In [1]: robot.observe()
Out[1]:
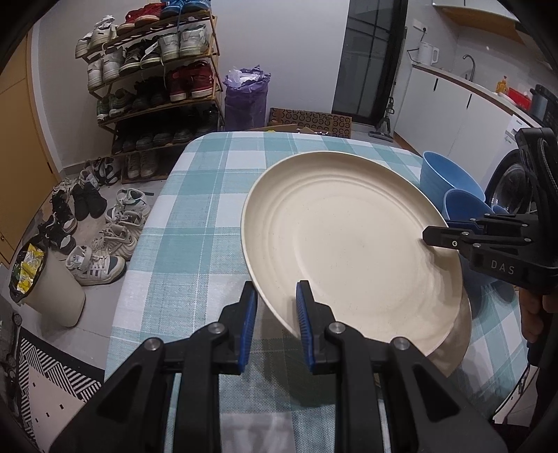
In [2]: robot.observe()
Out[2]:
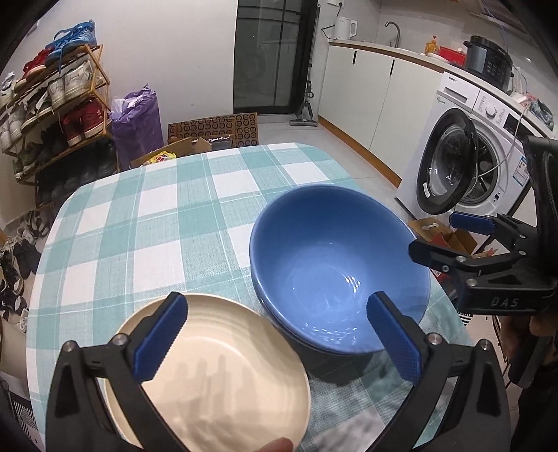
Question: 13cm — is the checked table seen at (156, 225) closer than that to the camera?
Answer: No.

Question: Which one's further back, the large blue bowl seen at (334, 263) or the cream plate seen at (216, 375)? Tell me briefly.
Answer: That would be the large blue bowl.

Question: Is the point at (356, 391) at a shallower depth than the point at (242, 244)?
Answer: Yes.

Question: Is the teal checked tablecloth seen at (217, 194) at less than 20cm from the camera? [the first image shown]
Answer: No.

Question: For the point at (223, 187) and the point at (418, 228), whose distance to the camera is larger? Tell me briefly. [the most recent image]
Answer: The point at (418, 228) is the farther one.

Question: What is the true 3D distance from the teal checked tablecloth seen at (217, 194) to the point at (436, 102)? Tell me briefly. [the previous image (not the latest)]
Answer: Just about 184.4cm.

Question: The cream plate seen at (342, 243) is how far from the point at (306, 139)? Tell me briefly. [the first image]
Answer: Roughly 40.9cm.

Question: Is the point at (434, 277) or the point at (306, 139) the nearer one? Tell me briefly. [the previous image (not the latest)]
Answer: The point at (434, 277), by the look of it.

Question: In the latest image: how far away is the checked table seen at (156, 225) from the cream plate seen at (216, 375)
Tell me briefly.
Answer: Around 24.5cm.

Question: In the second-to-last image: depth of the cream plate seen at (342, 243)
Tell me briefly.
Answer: It's 16.1cm away.

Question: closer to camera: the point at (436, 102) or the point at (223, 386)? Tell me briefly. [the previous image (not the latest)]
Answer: Closer: the point at (223, 386)

